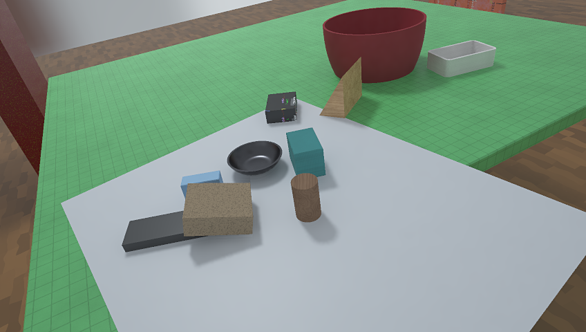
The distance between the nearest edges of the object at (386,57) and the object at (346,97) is 0.043 m.
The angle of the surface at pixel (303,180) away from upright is 90 deg.
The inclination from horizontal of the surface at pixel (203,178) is 1 deg.
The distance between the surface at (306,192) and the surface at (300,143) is 0.111 m.
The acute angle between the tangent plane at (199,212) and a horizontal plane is 13 deg.
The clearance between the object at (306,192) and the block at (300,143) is 0.054 m.
